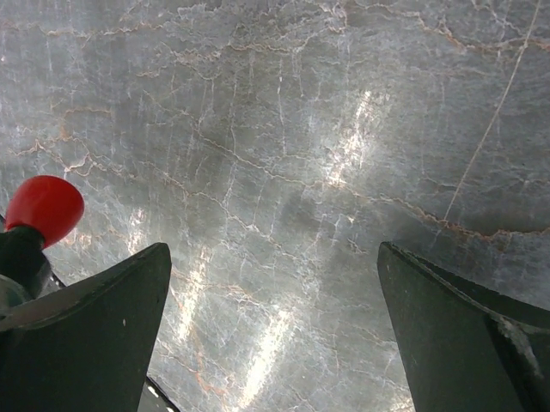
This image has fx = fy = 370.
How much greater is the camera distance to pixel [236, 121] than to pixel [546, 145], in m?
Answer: 0.069 m
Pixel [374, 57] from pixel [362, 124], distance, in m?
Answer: 0.025 m
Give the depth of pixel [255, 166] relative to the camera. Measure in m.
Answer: 0.183 m
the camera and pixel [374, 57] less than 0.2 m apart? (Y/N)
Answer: Y
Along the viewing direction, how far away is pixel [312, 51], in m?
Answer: 0.155 m
